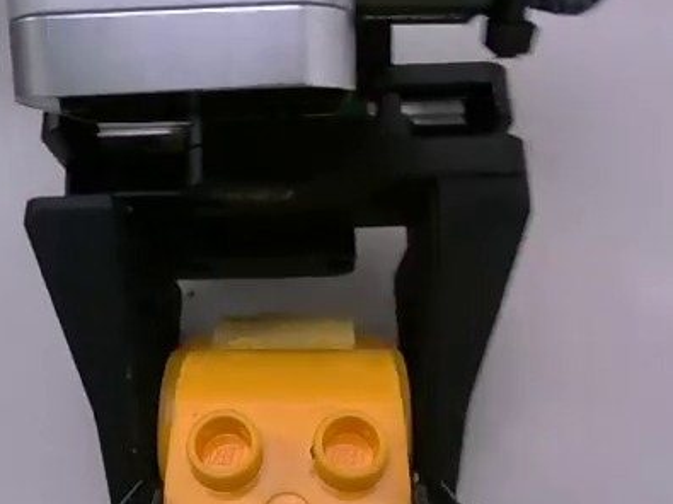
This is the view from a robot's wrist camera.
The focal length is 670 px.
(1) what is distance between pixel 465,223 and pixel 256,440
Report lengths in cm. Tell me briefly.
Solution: Estimated: 6.7 cm.
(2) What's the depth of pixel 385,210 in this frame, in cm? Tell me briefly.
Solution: Close to 14.7 cm.
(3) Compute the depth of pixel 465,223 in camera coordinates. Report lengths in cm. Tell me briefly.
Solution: That's 13.3 cm.
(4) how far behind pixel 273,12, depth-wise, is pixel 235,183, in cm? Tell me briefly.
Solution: Something like 5.4 cm.
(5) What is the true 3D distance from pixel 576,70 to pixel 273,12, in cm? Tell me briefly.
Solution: 25.7 cm
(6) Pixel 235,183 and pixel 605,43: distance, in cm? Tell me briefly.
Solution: I get 25.1 cm.
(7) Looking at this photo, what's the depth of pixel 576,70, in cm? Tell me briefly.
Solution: Roughly 30.3 cm.
